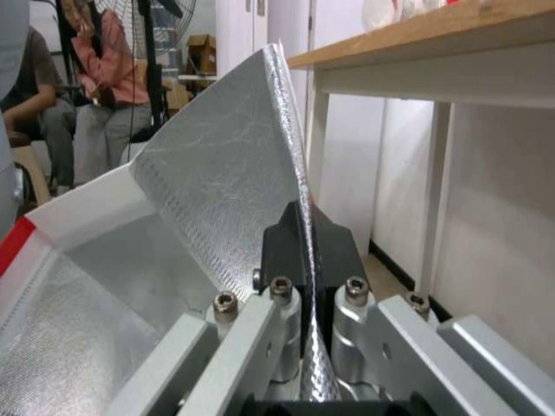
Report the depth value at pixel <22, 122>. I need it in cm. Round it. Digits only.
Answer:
175
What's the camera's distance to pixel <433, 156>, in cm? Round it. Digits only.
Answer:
100
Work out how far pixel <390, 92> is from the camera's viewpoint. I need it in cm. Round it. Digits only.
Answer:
48
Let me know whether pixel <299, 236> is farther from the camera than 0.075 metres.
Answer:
Yes.
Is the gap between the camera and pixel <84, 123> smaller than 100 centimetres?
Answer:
No.
